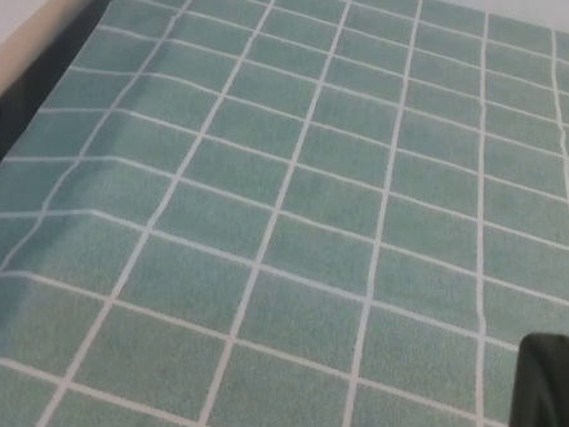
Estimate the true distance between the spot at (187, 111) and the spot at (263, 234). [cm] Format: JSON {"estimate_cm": 11.4}
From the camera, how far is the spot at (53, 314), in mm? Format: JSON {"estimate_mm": 340}
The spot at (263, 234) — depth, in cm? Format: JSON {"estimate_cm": 41.1}
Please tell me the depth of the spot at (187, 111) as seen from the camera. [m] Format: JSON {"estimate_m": 0.483}
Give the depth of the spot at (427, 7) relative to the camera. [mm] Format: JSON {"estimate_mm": 672}
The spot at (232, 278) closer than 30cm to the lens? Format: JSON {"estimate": false}
